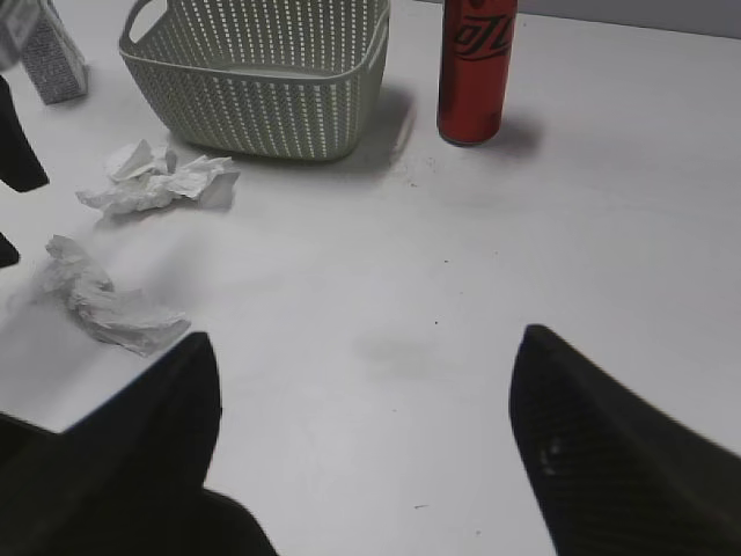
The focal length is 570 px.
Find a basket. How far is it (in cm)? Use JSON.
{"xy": [269, 78], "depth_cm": 38.8}
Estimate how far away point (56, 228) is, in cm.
45.6
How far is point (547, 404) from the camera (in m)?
0.102
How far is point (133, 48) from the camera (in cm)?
44.4
